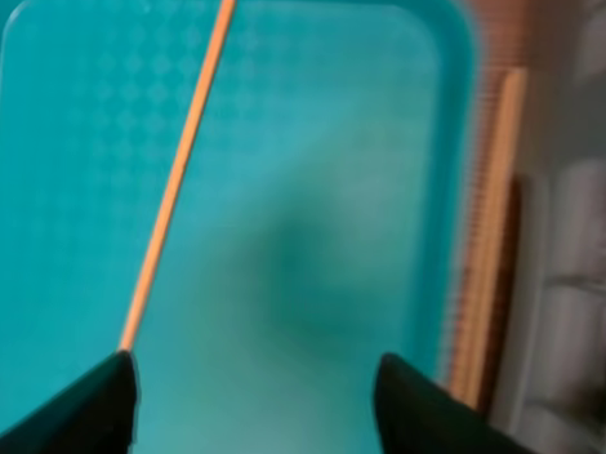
depth of the large teal tray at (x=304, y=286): 24.2 centimetres
L/R offset from the jaws to the large teal tray: right 2.9 centimetres
